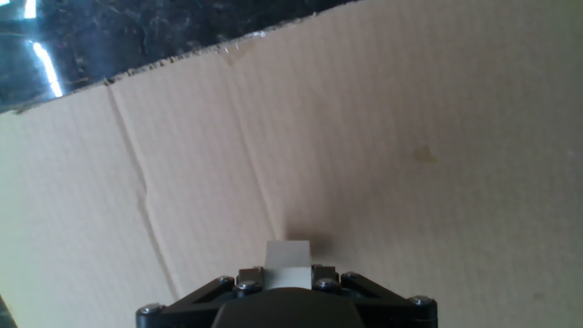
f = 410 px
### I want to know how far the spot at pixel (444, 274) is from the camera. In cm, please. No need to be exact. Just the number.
29

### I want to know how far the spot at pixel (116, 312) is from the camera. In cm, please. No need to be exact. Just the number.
32

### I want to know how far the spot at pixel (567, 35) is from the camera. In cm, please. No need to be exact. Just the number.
25

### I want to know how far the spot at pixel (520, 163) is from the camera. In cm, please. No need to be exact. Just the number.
27

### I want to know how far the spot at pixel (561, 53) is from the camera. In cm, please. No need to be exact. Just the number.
25

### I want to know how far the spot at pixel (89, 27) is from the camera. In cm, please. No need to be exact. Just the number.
28

